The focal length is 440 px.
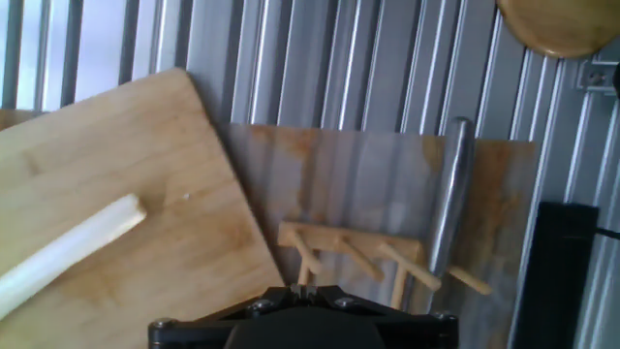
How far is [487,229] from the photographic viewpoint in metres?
0.445

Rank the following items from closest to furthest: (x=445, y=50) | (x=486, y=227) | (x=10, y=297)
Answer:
(x=10, y=297)
(x=445, y=50)
(x=486, y=227)

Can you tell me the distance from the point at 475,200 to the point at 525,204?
0.059m

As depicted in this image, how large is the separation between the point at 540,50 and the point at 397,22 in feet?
0.488

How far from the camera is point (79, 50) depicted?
341 millimetres

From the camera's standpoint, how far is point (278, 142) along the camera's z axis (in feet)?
1.259

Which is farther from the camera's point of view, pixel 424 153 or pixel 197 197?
pixel 424 153

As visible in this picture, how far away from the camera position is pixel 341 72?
1.280 ft

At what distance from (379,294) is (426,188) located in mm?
112

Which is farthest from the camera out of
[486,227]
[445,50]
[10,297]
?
[486,227]

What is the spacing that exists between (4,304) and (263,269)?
0.631 feet

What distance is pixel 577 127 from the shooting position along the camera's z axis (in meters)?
0.455

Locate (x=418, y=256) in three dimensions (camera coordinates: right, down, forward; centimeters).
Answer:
(9.9, 8.0, 40.7)

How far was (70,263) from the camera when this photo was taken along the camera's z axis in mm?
328

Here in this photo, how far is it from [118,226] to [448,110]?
12.05 inches

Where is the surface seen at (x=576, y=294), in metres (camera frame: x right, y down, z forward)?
(0.276, 0.129, 0.459)

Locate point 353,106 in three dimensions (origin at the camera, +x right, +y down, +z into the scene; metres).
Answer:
(0.037, -0.058, 0.397)

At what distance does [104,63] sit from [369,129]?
0.750 feet

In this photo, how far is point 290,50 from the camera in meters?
0.377

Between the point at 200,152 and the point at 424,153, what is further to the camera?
the point at 424,153

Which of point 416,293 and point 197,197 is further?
point 416,293

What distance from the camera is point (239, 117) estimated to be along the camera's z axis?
1.230ft

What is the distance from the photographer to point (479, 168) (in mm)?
433
